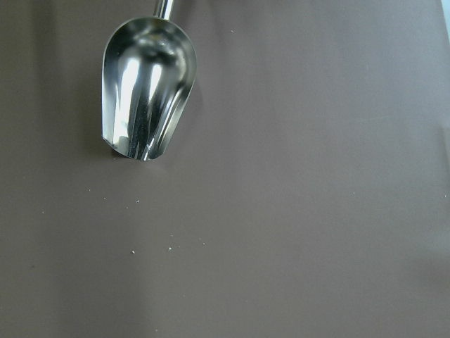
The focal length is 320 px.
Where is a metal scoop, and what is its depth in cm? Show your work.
Location: (144, 91)
Edge pixels: (145, 160), (151, 16)
Size in pixels = √((151 - 145)² + (160 - 16)²) = 144 px
True size ≈ 15.0 cm
Depth = focal length · true size / size in pixels = 320 · 15.0 / 144 = 33.3 cm
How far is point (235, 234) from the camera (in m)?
0.368
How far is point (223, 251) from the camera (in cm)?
36.5
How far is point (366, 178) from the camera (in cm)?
38.5
